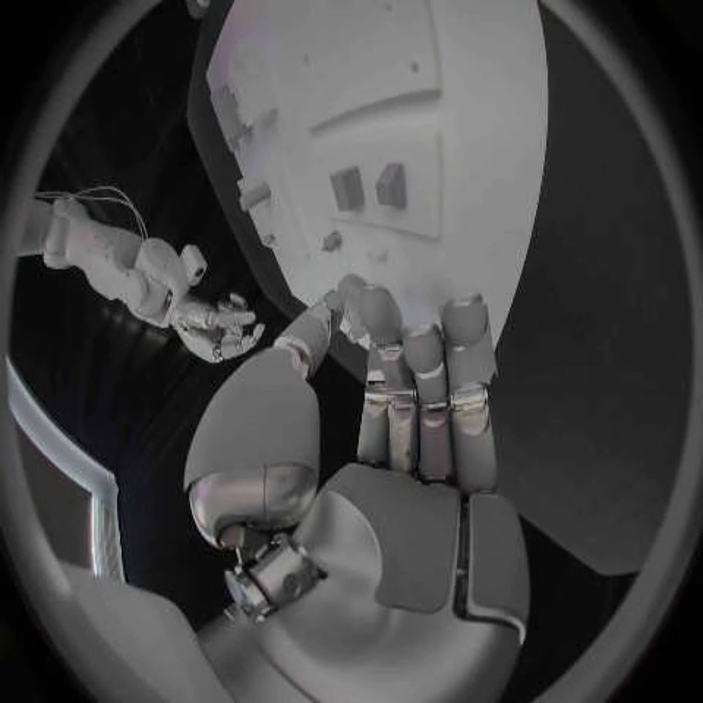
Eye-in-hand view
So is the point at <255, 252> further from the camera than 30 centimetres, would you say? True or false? True.
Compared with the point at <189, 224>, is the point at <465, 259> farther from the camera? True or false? False.
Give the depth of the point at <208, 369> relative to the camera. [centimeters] 123
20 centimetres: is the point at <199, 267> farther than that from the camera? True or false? True.
